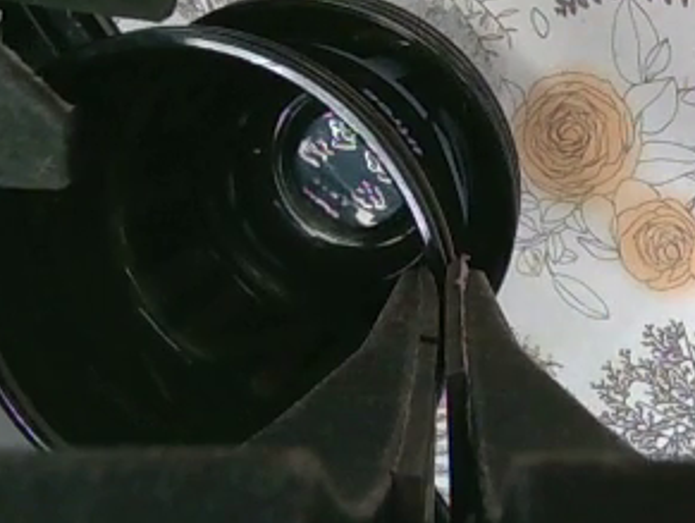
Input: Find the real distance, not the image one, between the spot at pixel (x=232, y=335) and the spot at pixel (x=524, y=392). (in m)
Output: Roughly 0.119 m.
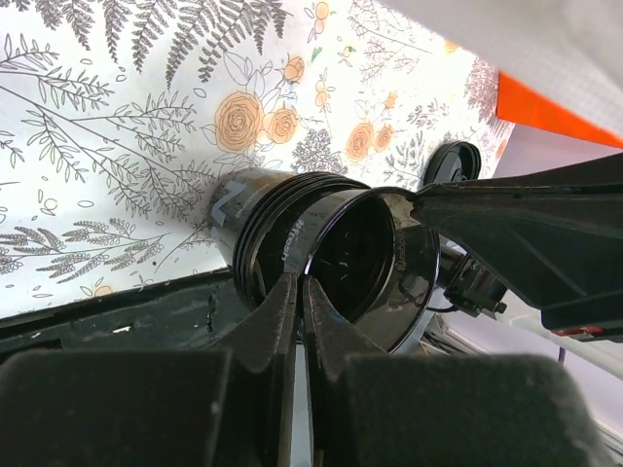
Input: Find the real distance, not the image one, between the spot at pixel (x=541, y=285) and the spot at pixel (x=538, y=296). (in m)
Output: Roughly 0.007 m.
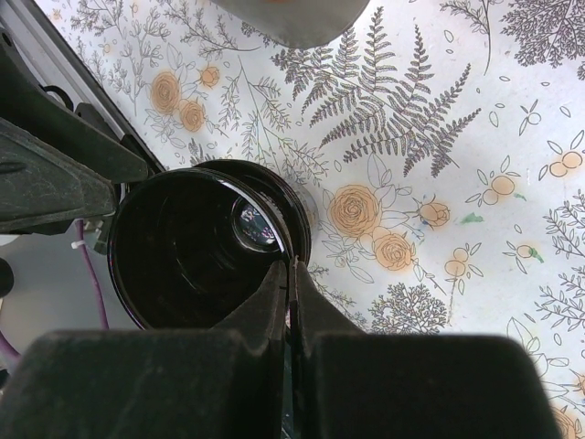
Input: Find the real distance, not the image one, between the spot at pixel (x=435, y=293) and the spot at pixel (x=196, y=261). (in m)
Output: Roughly 0.163 m.
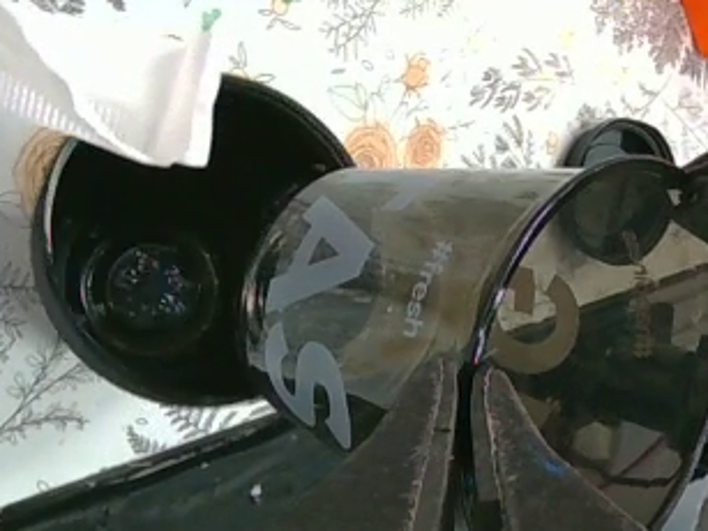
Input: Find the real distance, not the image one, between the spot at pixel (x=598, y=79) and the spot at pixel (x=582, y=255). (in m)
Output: Roughly 0.413 m.
